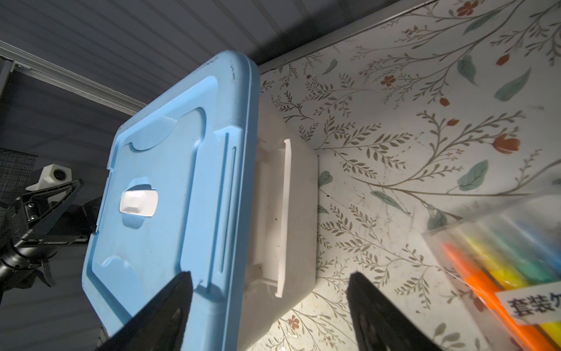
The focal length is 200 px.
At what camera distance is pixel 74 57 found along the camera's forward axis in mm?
531

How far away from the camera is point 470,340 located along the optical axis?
0.165m

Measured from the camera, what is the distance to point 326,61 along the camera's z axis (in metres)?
0.314

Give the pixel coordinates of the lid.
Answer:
[166,145]

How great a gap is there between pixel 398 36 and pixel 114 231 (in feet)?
1.401

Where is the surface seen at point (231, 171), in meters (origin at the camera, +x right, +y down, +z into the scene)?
(-0.025, 0.001, 0.125)

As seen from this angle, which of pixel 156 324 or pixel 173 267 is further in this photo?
pixel 173 267

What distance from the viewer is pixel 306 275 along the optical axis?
227 mm

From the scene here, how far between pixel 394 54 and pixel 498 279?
23.9 centimetres

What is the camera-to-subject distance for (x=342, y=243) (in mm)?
245

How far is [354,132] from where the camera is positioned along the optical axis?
0.263 meters

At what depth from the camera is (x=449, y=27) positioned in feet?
0.719

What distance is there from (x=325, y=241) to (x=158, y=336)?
0.226 m

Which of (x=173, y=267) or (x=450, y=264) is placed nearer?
(x=173, y=267)

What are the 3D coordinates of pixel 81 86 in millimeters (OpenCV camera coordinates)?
(-609, -254, 633)

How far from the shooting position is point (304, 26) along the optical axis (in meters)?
0.344

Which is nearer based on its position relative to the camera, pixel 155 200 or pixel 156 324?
pixel 156 324

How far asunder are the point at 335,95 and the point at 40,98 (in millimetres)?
831
